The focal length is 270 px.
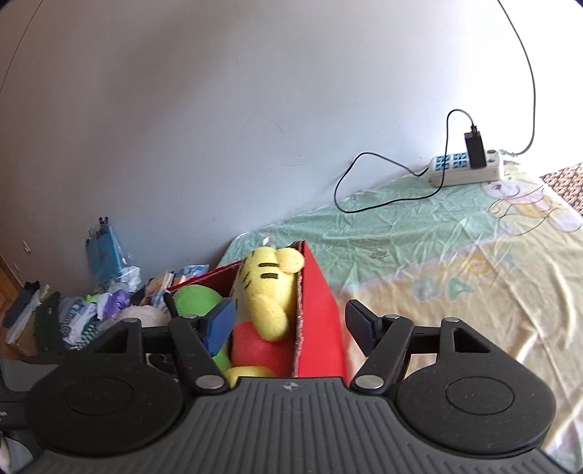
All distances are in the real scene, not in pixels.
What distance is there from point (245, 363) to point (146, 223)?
0.740 m

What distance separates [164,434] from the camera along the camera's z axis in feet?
0.123

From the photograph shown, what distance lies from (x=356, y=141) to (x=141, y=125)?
0.573 meters

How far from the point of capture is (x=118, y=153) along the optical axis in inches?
26.59

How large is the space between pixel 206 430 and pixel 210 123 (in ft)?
2.212

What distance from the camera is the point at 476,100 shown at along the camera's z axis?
0.475 m

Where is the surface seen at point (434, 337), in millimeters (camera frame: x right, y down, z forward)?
(49, 35, 80)

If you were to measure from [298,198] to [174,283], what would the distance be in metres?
0.420

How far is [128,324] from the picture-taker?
3.04 inches

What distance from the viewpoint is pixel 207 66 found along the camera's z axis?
52.5 cm

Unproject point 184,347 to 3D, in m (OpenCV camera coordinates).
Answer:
(-0.032, 0.032, 0.071)

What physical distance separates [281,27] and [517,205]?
58.4 centimetres

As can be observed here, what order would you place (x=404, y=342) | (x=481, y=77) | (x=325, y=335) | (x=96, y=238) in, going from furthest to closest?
(x=96, y=238), (x=481, y=77), (x=325, y=335), (x=404, y=342)

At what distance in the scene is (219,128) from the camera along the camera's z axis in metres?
0.612

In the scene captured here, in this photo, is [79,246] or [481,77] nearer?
[481,77]

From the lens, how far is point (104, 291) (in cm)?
82.4

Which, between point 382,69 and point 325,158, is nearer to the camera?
point 382,69

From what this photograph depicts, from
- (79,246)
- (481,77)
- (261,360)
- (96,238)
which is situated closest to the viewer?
(261,360)

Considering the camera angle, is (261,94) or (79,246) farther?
(79,246)

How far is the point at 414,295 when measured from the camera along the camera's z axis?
33.5 cm

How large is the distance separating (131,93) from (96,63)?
7.46 inches

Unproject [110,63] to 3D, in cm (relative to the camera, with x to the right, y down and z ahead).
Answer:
(-51.6, -49.0, 51.9)

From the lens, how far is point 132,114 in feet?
1.983
